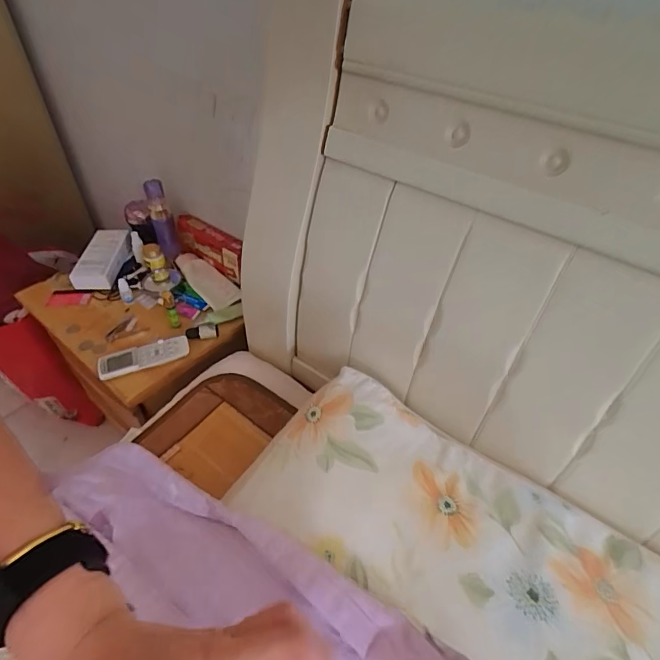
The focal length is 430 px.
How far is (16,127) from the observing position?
1064 millimetres

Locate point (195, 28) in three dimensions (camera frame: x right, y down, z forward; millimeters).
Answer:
(-172, -386, 547)

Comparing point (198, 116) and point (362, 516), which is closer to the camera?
point (362, 516)

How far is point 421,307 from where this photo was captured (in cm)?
54.3

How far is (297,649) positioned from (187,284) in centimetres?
82.1

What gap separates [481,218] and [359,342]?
237mm

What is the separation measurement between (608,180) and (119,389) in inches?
29.89

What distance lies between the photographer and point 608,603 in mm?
428

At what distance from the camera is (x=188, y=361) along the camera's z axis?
78.9 centimetres

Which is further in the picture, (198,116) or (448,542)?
(198,116)

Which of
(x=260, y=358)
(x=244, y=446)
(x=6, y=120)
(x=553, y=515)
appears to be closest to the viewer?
(x=553, y=515)

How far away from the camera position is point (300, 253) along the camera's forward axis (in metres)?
0.635

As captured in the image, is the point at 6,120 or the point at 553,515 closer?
the point at 553,515

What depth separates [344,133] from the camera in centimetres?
53.4

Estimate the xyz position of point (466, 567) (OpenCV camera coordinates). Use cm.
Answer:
(14.2, 24.7, 44.4)

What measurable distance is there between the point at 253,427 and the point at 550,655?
44.2 cm

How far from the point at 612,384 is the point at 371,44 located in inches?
17.57

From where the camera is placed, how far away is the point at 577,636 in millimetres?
408

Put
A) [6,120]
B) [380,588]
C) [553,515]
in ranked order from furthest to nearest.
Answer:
[6,120] > [553,515] > [380,588]

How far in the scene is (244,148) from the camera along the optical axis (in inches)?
33.47

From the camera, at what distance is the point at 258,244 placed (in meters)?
0.977

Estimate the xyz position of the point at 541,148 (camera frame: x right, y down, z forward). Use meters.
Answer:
(0.206, -0.177, 0.417)

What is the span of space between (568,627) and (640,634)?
0.067 meters
